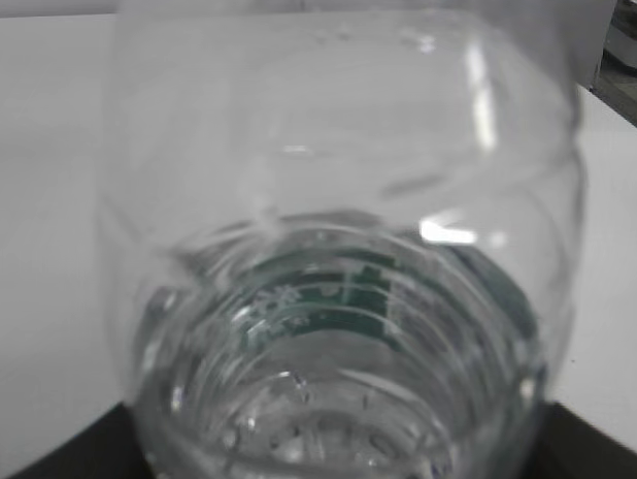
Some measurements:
What's the difference between how far the spot at column 269, row 115 is and how far the spot at column 619, row 192 is from the camera? Answer in a sentence. -> The depth offset of the spot at column 269, row 115 relative to the spot at column 619, row 192 is 89mm.
From the camera, how far is the spot at column 238, row 55? Answer in a sentence. -> Seen from the camera, the spot at column 238, row 55 lies at a depth of 412mm.
Compare the depth of the spot at column 23, row 252 and the spot at column 38, row 183; which is closer to the camera? Answer in a sentence. -> In this photo, of the spot at column 23, row 252 and the spot at column 38, row 183, the one closer to the camera is the spot at column 23, row 252.
So how far away from us is the spot at column 89, row 163 in this picture? Answer in a sentence. -> The distance between the lens and the spot at column 89, row 163 is 289mm.
What distance is the spot at column 2, row 368 from the camera at? Answer in a sentence. -> The estimated depth of the spot at column 2, row 368 from the camera is 181mm.
